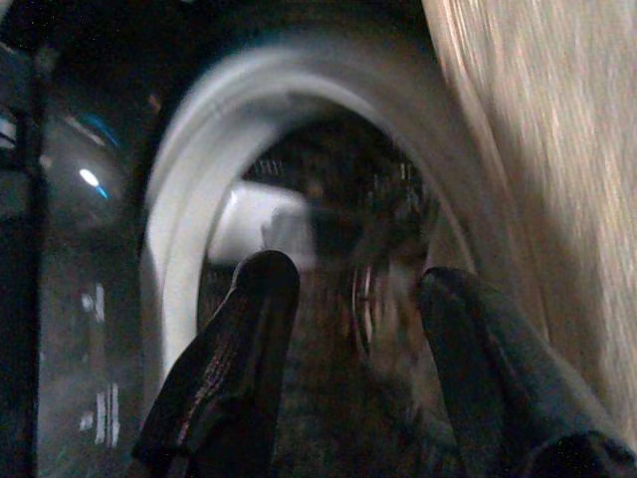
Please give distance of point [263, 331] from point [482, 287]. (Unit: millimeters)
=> The distance is about 39 millimeters.
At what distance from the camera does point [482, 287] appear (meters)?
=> Somewhere near 0.070 meters.
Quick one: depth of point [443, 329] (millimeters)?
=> Looks like 79 millimeters.
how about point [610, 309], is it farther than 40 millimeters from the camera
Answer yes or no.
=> yes
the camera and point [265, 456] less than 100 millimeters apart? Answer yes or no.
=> yes
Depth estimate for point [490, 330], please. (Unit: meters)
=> Its depth is about 0.066 meters.
